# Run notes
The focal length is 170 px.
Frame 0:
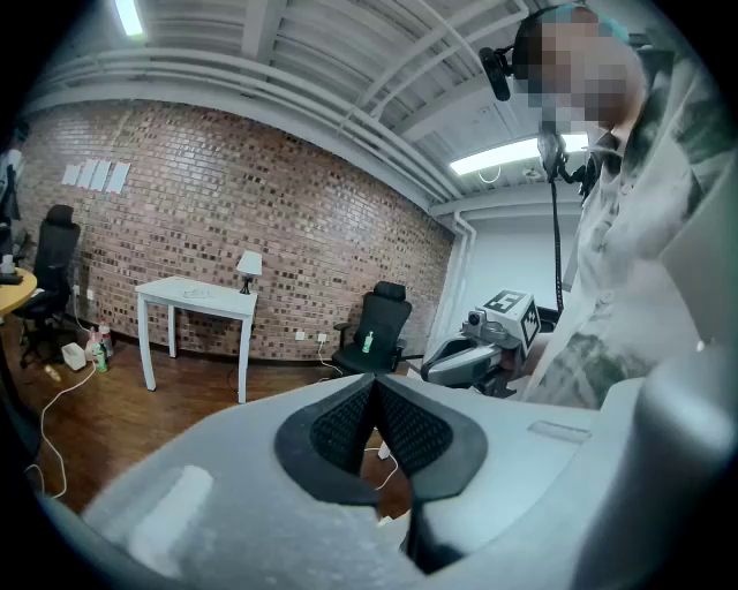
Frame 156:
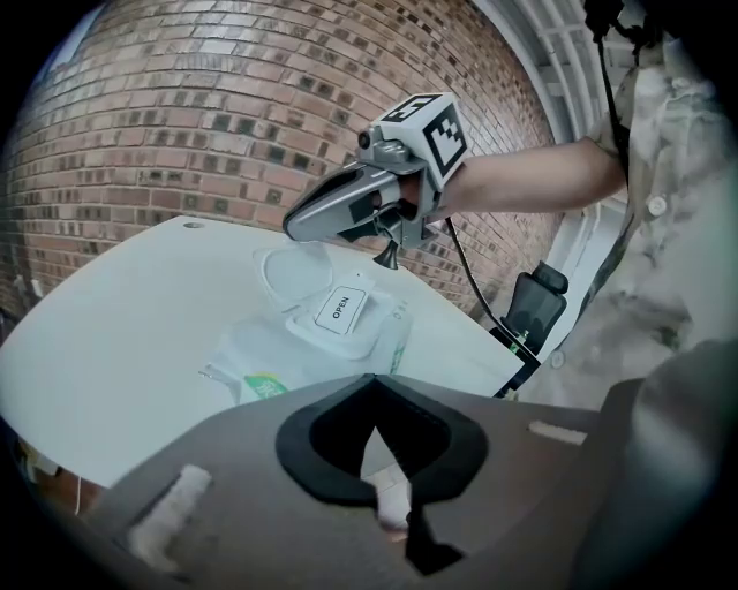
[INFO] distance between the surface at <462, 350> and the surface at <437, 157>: 0.29 m
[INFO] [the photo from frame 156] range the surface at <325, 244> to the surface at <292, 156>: 0.29 m
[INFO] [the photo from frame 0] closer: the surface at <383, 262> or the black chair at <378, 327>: the black chair at <378, 327>
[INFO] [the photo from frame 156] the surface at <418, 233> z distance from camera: 0.21 m
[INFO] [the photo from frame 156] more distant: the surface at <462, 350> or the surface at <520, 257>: the surface at <520, 257>
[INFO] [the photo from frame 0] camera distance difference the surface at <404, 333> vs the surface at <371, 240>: 0.55 m
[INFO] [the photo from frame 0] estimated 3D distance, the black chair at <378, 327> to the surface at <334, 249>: 0.92 m
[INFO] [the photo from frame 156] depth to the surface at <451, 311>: 0.43 m
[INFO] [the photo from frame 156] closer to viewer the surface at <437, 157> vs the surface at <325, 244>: the surface at <437, 157>
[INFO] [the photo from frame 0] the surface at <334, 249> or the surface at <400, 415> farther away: the surface at <334, 249>
